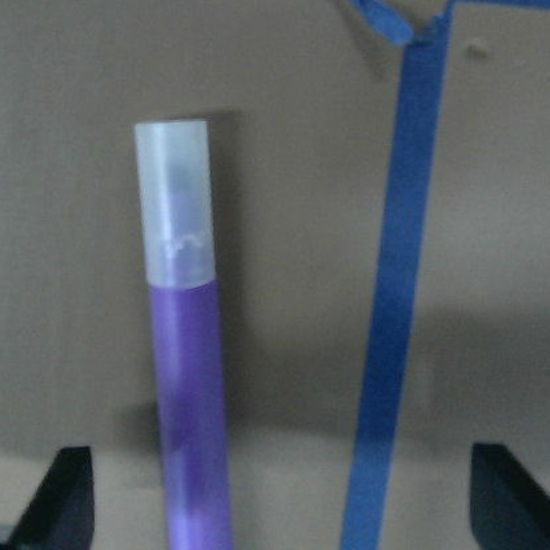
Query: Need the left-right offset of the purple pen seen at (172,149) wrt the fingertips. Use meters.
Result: 0.026 meters left
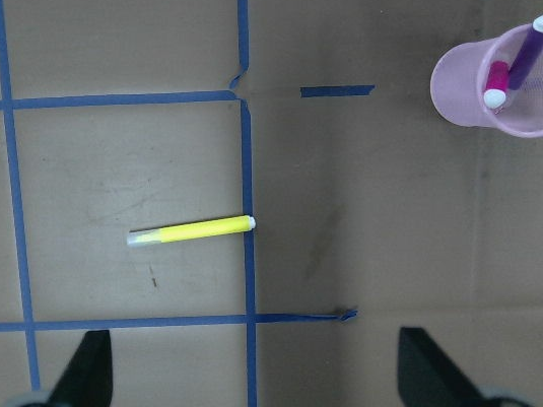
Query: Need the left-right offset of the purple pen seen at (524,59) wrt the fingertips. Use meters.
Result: 0.238 meters right
